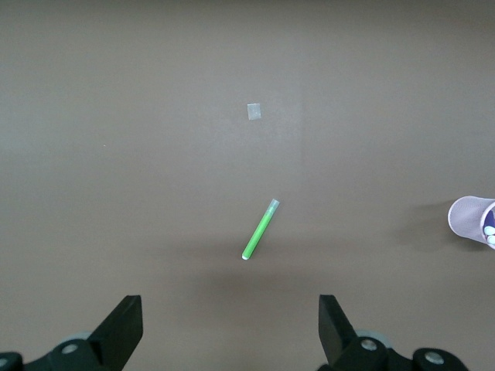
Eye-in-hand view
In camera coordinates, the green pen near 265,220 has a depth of 58 centimetres.
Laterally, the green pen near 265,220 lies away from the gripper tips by 4 centimetres to the right.
